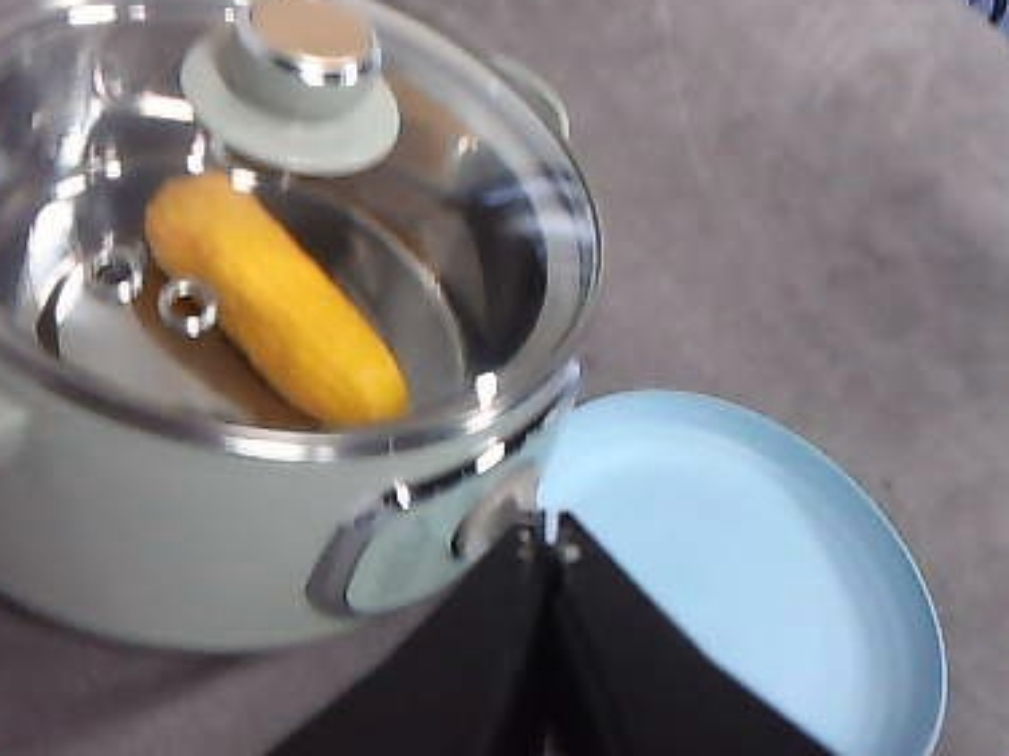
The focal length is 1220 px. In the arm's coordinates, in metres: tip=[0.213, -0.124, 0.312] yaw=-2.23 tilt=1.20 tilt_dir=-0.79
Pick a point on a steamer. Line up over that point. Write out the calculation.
Steamer: at (148, 494)
Spot straight below the gripper: below the image
Offset right in the image ≈ -0.055 m
Offset up in the image ≈ 0.137 m
Image right, in the arm's axes = (cos(yaw), sin(yaw)) = (cos(-2.23), sin(-2.23)) = (-0.612, -0.790)
Image up, in the arm's axes = (-sin(yaw), cos(yaw)) = (0.790, -0.612)
Move = offset right × image right + offset up × image up = -0.055 × (-0.612, -0.790) + 0.137 × (0.790, -0.612) = (0.142, -0.040) m
New position = tip + move = (0.213, -0.124) + (0.142, -0.040) = (0.355, -0.164) m
Length of the move = √(0.142² + (-0.040)²) = 0.148 m
Lined up before moving (within 0.02 m)? 0.148 ≥ 0.02, so no
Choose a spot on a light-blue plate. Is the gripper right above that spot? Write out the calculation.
Light-blue plate: at (771, 575)
Spot straight below the gripper: below the image
Offset right in the image ≈ 0.200 m
Offset up in the image ≈ 0.232 m
Image right, in the arm's axes = (cos(yaw), sin(yaw)) = (cos(-2.23), sin(-2.23)) = (-0.612, -0.790)
Image up, in the arm's axes = (-sin(yaw), cos(yaw)) = (0.790, -0.612)
Move = offset right × image right + offset up × image up = 0.200 × (-0.612, -0.790) + 0.232 × (0.790, -0.612) = (0.061, -0.300) m
New position = tip + move = (0.213, -0.124) + (0.061, -0.300) = (0.274, -0.424) m
Length of the move = √(0.061² + (-0.300)²) = 0.306 m
Lined up (within 0.02 m)? 0.306 ≥ 0.02, so no
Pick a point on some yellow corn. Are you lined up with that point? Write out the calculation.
Yellow corn: at (275, 296)
Spot straight below the gripper: below the image
Offset right in the image ≈ -0.035 m
Offset up in the image ≈ 0.254 m
Image right, in the arm's axes = (cos(yaw), sin(yaw)) = (cos(-2.23), sin(-2.23)) = (-0.612, -0.790)
Image up, in the arm's axes = (-sin(yaw), cos(yaw)) = (0.790, -0.612)
Move = offset right × image right + offset up × image up = -0.035 × (-0.612, -0.790) + 0.254 × (0.790, -0.612) = (0.222, -0.128) m
New position = tip + move = (0.213, -0.124) + (0.222, -0.128) = (0.435, -0.252) m
Length of the move = √(0.222² + (-0.128)²) = 0.256 m
Lined up (within 0.02 m)? 0.256 ≥ 0.02, so no
